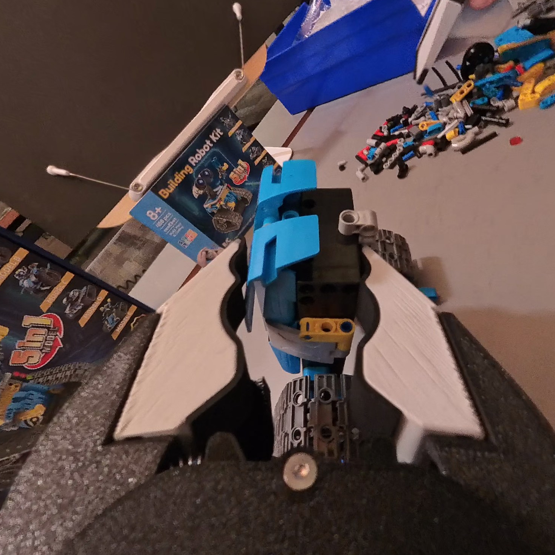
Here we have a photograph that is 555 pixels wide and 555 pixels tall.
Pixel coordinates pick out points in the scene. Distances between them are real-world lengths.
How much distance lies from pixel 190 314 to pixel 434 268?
203mm

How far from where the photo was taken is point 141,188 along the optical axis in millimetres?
378

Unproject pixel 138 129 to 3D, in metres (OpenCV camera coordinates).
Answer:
(-0.166, -0.180, 0.381)

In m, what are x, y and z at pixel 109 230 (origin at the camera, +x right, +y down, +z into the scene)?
(-1.934, -0.566, 3.726)

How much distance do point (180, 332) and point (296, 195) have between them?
0.074 metres

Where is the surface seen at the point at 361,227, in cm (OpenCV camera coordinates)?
(3.3, -2.0, 11.5)

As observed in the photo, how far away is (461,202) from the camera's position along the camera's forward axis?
9.68 inches

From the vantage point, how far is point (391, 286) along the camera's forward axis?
0.101 metres

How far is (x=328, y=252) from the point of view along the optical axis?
4.49 inches

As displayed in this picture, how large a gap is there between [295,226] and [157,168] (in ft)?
1.069

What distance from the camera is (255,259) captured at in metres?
0.110

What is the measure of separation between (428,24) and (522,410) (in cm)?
33.6

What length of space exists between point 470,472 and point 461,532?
0.041 ft

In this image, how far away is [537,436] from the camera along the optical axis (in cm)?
5.6

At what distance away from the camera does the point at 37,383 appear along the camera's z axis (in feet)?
1.205

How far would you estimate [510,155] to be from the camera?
9.41 inches

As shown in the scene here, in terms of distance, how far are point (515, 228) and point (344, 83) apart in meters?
0.385

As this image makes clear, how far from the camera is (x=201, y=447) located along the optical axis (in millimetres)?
69
